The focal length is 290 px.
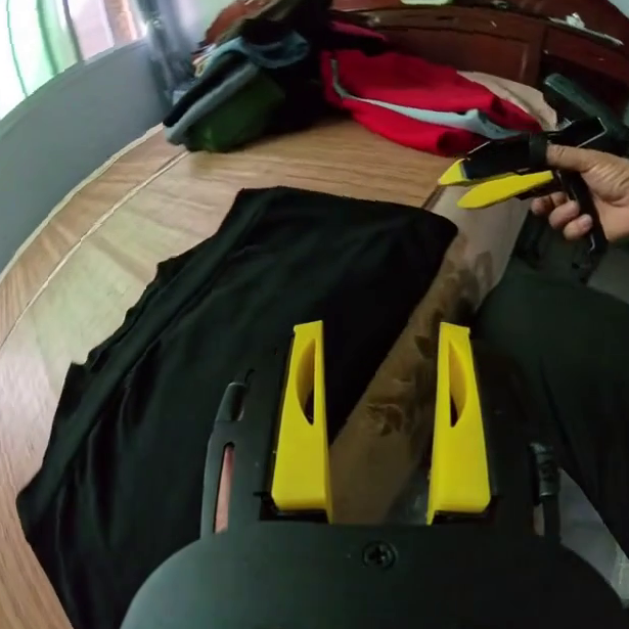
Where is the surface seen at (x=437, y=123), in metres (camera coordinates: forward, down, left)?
(0.496, -0.408, -0.234)

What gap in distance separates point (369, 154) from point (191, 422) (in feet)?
1.91

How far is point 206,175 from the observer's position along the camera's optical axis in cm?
67.2

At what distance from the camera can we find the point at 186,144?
31.11 inches

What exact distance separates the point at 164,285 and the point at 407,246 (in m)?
0.35

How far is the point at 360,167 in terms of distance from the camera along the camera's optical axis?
53.1cm

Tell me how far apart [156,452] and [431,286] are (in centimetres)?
35.0

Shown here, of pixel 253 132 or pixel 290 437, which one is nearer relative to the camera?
pixel 290 437

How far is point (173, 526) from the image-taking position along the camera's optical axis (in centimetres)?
20.1

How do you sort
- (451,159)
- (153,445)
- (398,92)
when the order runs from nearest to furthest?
(153,445), (451,159), (398,92)

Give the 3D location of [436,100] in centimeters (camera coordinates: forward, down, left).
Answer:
(52.3, -49.9, -24.8)

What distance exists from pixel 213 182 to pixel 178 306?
0.41m

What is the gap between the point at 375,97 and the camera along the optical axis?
2.144ft

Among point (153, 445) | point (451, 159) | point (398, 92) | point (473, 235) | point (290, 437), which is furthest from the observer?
point (398, 92)

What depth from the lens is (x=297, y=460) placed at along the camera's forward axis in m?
0.07

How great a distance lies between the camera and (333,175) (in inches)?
20.90

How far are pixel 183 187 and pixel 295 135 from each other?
0.32m

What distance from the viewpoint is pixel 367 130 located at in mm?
654

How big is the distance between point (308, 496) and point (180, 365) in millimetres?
259

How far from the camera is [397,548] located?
42mm

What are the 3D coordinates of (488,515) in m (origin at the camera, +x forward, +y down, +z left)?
(0.049, 0.048, -0.038)

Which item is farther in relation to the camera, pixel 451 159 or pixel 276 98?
pixel 276 98

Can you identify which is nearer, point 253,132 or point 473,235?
point 473,235
